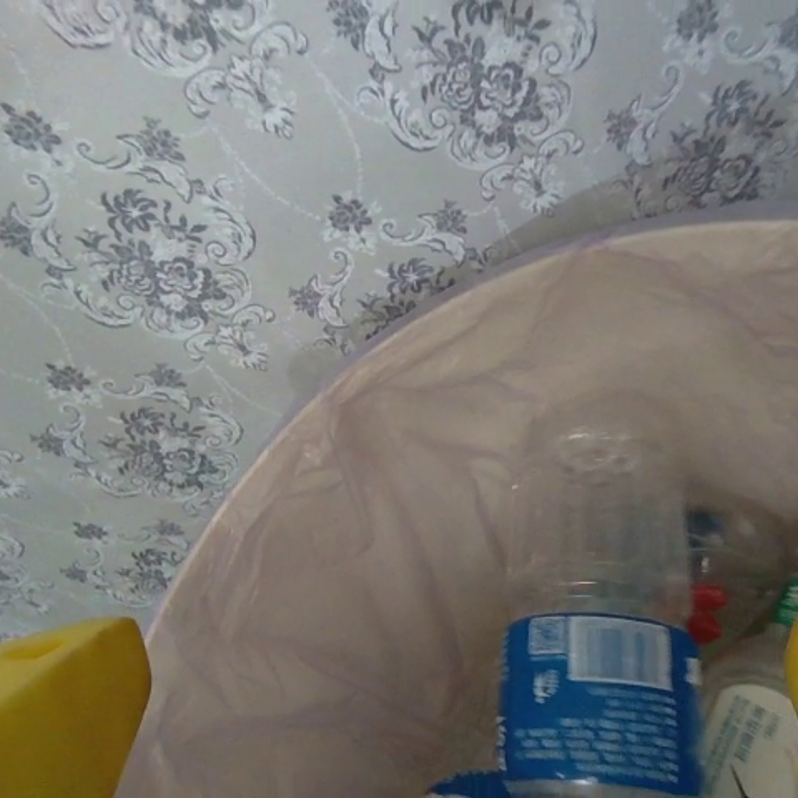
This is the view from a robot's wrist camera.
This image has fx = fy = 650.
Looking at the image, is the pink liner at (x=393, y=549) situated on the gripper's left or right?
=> left
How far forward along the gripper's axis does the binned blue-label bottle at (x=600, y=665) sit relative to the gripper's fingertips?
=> approximately 7.0cm
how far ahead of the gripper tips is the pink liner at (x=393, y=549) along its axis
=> approximately 13.7cm
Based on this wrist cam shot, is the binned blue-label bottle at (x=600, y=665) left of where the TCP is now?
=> no
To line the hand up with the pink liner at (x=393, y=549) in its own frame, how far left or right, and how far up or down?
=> left 2.7cm / down 9.0cm
